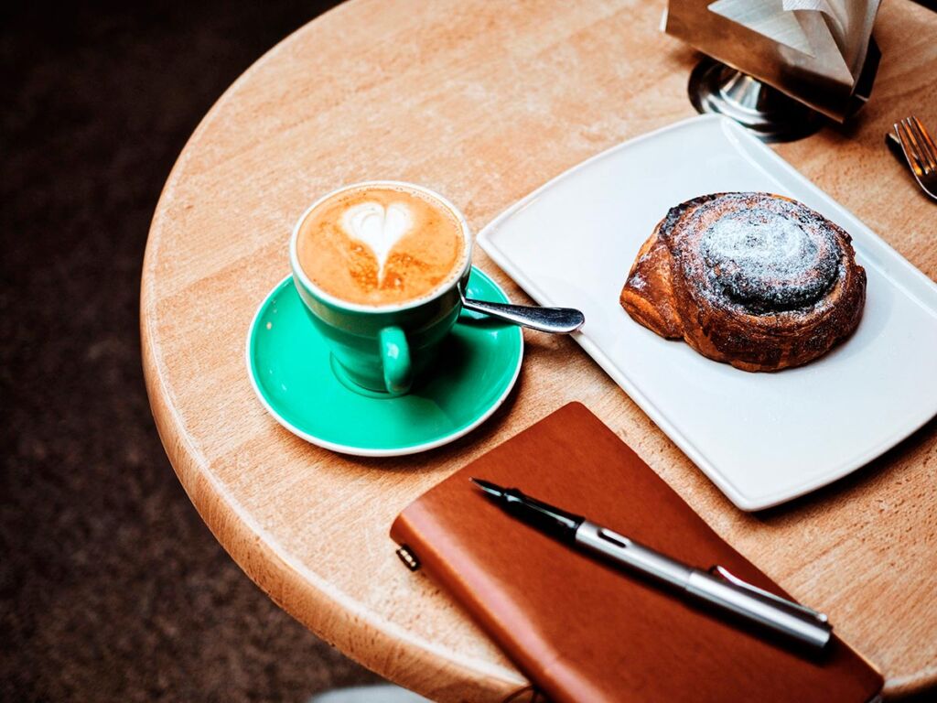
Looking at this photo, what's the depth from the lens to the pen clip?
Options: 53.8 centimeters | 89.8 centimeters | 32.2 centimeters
53.8 centimeters
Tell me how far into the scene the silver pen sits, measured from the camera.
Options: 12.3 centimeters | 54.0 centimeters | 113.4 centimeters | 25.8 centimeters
54.0 centimeters
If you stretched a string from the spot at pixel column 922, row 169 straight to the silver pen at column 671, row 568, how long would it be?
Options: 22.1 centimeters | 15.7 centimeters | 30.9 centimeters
30.9 centimeters
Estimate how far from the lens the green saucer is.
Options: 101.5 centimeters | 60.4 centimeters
60.4 centimeters
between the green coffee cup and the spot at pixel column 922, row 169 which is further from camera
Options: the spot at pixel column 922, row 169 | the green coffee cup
the spot at pixel column 922, row 169
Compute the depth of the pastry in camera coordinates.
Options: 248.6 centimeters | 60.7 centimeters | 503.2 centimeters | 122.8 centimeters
60.7 centimeters
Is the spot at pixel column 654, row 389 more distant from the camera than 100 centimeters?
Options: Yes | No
No
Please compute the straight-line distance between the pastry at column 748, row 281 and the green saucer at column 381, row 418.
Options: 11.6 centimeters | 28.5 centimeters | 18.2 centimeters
18.2 centimeters
